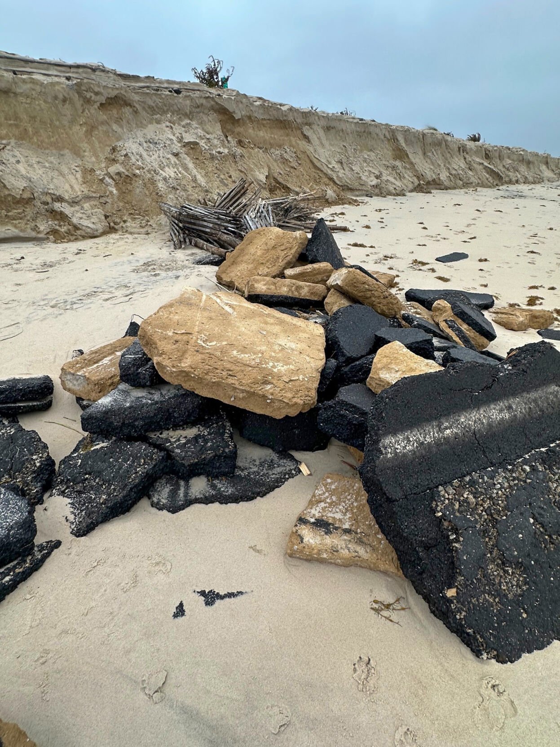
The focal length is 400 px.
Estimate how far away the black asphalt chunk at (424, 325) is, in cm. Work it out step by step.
Endpoints: (402, 318), (446, 336)
Real span ~ 41.1 cm
Span in pixels = sqrt((446 - 402)**2 + (336 - 318)**2) = 48 px
Distance from the camera = focal length * real span / span in pixels = 400 * 41.1 / 48 = 342.5 cm
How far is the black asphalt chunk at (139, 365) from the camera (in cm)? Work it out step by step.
Endpoints: (134, 340), (162, 383)
Real span ~ 31.6 cm
Span in pixels = sqrt((162 - 134)**2 + (383 - 340)**2) = 51 px
Distance from the camera = focal length * real span / span in pixels = 400 * 31.6 / 51 = 247.8 cm
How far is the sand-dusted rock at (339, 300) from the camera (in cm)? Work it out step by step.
Endpoints: (325, 310), (349, 297)
Real span ~ 24.8 cm
Span in pixels = sqrt((349 - 325)**2 + (310 - 297)**2) = 27 px
Distance from the camera = focal length * real span / span in pixels = 400 * 24.8 / 27 = 367.4 cm
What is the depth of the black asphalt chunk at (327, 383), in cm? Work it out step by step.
Endpoints: (330, 357), (322, 402)
Real span ~ 29.8 cm
Span in pixels = sqrt((330 - 322)**2 + (402 - 357)**2) = 46 px
Distance from the camera = focal length * real span / span in pixels = 400 * 29.8 / 46 = 259.1 cm
